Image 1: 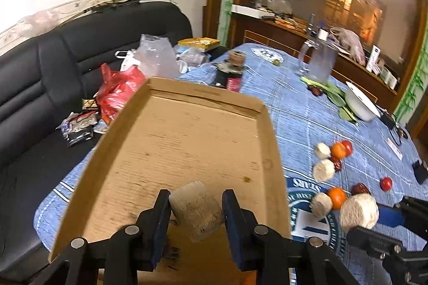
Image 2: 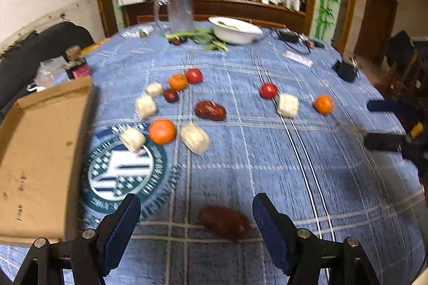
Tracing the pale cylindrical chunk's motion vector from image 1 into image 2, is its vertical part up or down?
Up

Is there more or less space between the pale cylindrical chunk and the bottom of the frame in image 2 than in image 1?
More

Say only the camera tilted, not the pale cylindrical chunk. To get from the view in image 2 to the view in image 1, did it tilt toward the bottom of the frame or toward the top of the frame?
Toward the top of the frame

